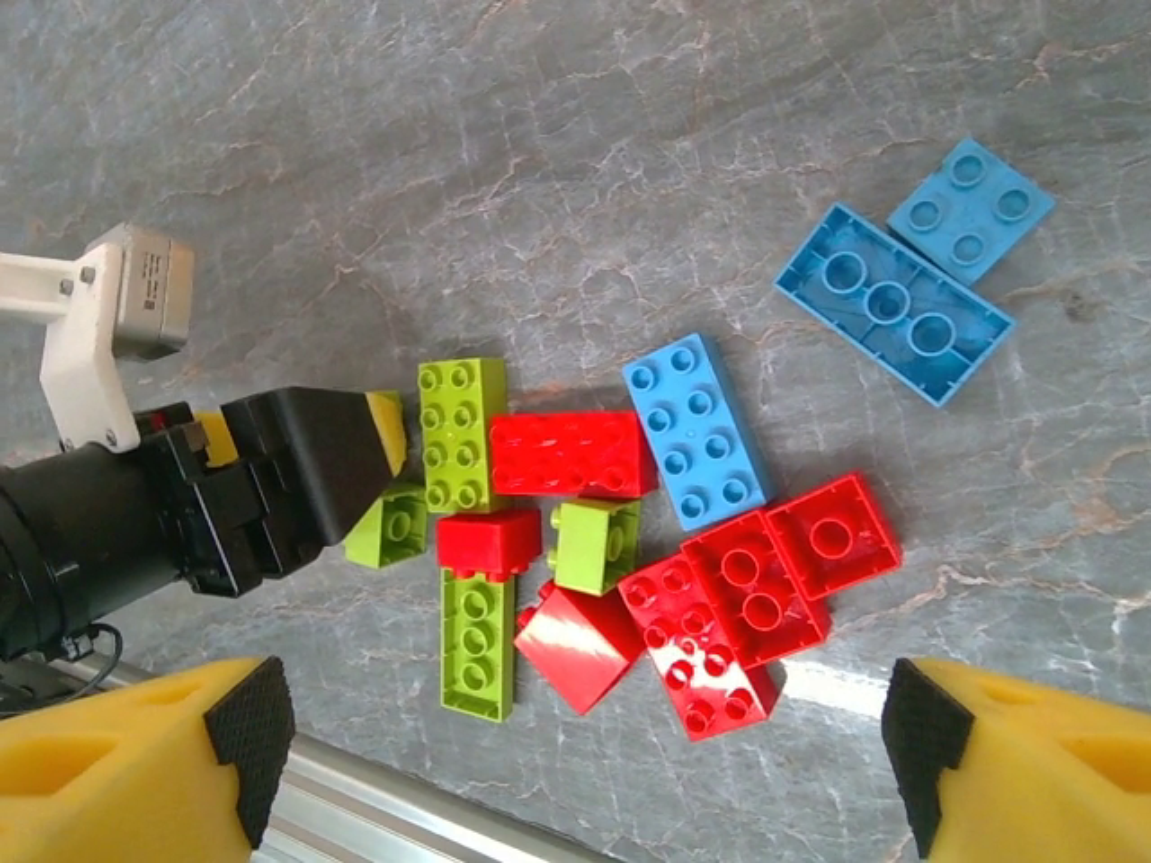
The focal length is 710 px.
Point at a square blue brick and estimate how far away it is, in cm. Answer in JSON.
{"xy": [977, 205], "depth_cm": 20.3}
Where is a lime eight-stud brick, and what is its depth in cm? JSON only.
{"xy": [461, 391], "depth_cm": 28.8}
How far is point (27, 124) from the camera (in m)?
0.453
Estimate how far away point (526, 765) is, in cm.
30.7
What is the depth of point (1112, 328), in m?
0.206
